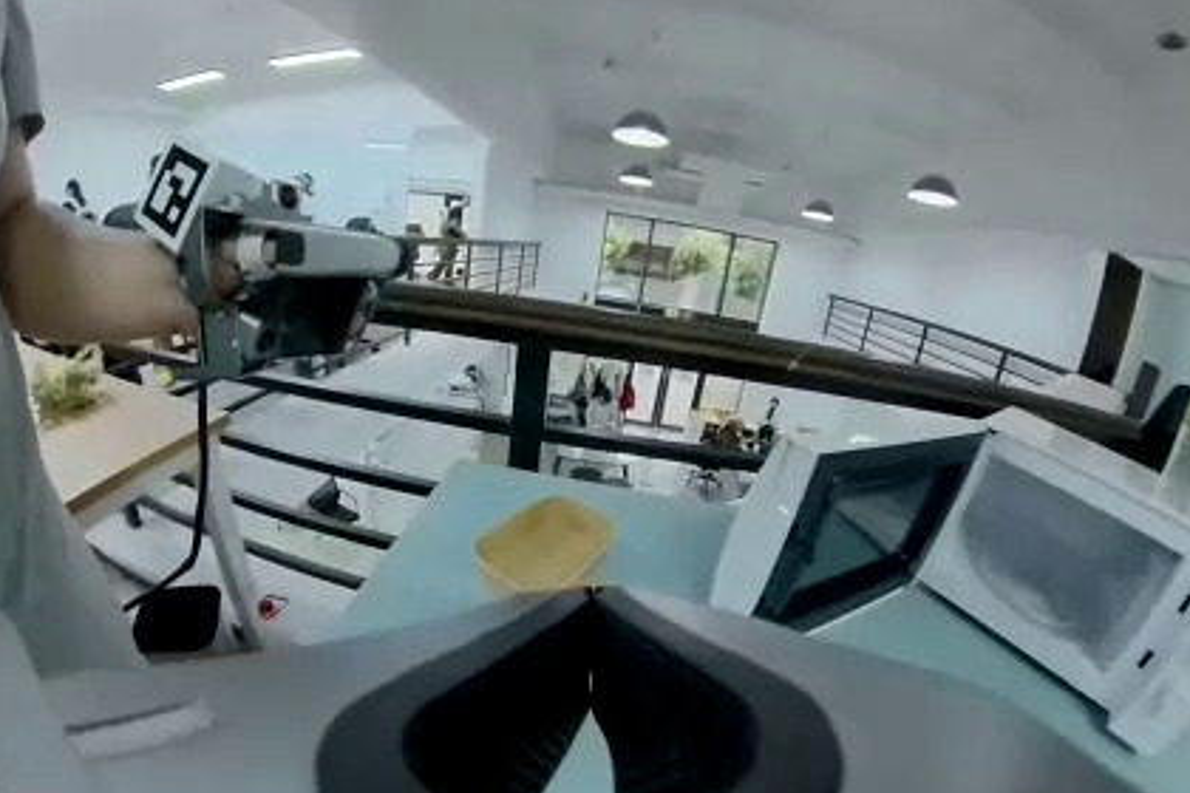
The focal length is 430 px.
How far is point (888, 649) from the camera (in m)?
0.409
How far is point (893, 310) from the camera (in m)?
5.884
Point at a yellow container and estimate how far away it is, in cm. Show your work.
Position in the image: (548, 548)
Endpoints: (478, 559), (616, 531)
Span in pixels = sqrt((616 - 478)^2 + (559 - 531)^2) = 141 px
Actual span ≈ 17.3 cm
Distance = focal length * actual span / span in pixels = 430 * 17.3 / 141 = 52.8 cm
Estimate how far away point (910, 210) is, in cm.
536.3
